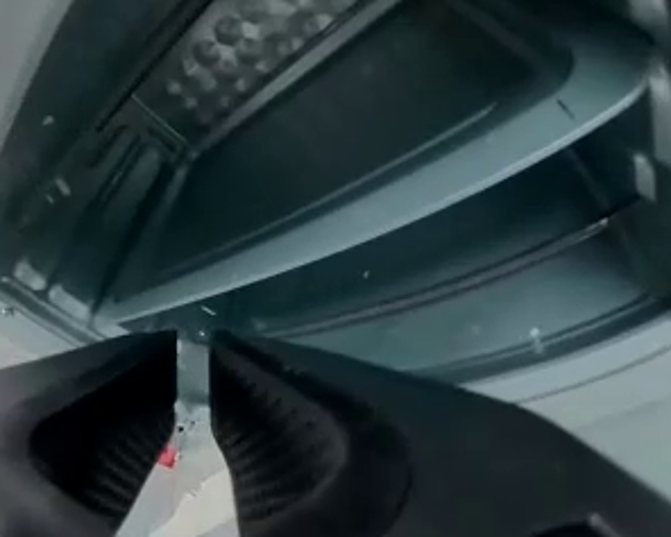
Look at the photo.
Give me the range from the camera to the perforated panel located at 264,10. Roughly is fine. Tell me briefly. Approximately 220 millimetres.
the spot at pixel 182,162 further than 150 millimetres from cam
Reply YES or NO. YES.
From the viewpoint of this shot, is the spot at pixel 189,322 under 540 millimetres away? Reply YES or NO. YES.
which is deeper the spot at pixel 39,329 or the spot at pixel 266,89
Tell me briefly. The spot at pixel 266,89 is the more distant one.
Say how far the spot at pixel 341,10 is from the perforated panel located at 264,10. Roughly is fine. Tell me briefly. 63 millimetres or so.
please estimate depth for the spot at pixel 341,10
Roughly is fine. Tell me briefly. That's 228 millimetres.
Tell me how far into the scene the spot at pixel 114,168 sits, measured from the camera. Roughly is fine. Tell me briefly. Approximately 247 millimetres.
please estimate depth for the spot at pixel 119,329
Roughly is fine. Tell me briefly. Close to 226 millimetres.
